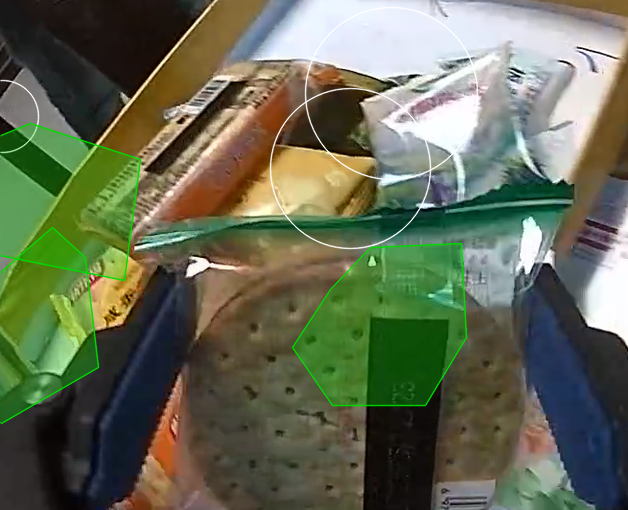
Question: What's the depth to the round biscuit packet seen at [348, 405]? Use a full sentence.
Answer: Looking through the camera, the round biscuit packet seen at [348, 405] is about 10.1 cm away.

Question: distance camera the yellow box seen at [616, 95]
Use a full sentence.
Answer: From where the picture was taken, the yellow box seen at [616, 95] is about 17.6 cm away.

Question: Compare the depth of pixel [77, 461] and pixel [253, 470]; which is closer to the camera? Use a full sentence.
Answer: Of pixel [77, 461] and pixel [253, 470], the lower depth value goes to pixel [77, 461].

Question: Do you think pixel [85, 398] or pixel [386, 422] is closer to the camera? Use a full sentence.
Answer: Between pixel [85, 398] and pixel [386, 422], the lens is nearest to pixel [85, 398].

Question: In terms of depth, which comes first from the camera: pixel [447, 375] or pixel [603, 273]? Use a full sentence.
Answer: From the camera's viewpoint, the closer of pixel [447, 375] and pixel [603, 273] is pixel [447, 375].

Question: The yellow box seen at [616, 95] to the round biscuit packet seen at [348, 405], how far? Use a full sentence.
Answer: Measured in 3D, the distance from the yellow box seen at [616, 95] to the round biscuit packet seen at [348, 405] is 14.5 cm.

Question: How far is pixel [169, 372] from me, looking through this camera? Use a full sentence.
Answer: As far as I can tell, pixel [169, 372] is 9.7 cm from the camera.

